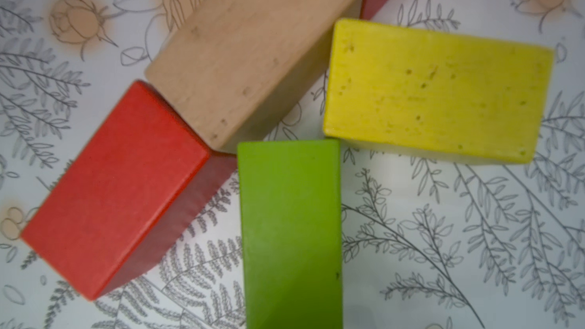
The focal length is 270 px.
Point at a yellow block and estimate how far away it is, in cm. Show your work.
Pixel: (437, 91)
Edge pixels: (328, 79), (544, 110)
Span in the image = sqrt((544 - 328)**2 + (110 - 79)**2) = 218 px
True span ~ 6.0 cm
Depth = focal length * true span / span in the image = 270 * 6.0 / 218 = 7.4 cm
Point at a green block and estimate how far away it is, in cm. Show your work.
Pixel: (291, 242)
Edge pixels: (242, 249), (341, 247)
Span in the image = sqrt((341 - 242)**2 + (249 - 247)**2) = 99 px
True span ~ 2.9 cm
Depth = focal length * true span / span in the image = 270 * 2.9 / 99 = 7.9 cm
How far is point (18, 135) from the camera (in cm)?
10.8
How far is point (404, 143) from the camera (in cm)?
7.4
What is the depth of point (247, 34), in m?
0.074
